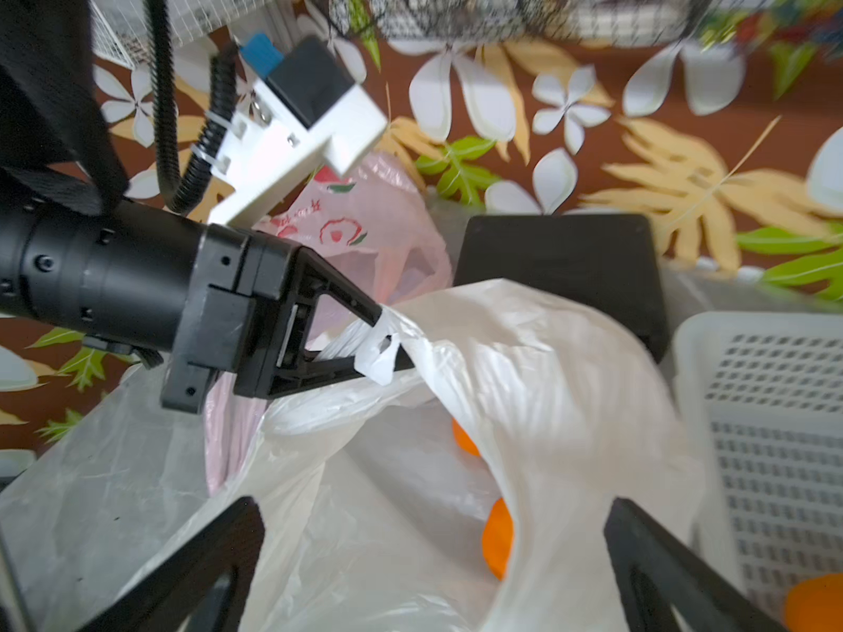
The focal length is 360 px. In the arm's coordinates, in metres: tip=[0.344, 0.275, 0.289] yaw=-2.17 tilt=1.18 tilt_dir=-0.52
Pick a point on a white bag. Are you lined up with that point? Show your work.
White bag: pixel (556, 382)
Going straight down, the gripper lands at: (495, 604)
Error right in the image ≈ 0.053 m
Error up in the image ≈ 0.077 m
Image right, in the arm's axes = (cos(yaw), sin(yaw)) = (cos(-2.17), sin(-2.17)) = (-0.564, -0.826)
Image up, in the arm's axes = (-sin(yaw), cos(yaw)) = (0.826, -0.564)
Move = error right × image right + error up × image up = 0.053 × (-0.564, -0.826) + 0.077 × (0.826, -0.564) = (0.034, -0.087) m
Target = tip + move = (0.344, 0.275) + (0.034, -0.087) = (0.378, 0.188) m
Length of the move = √(0.034² + (-0.087)²) = 0.093 m
Lined up (within 0.02 m)? 0.093 ≥ 0.02, so no
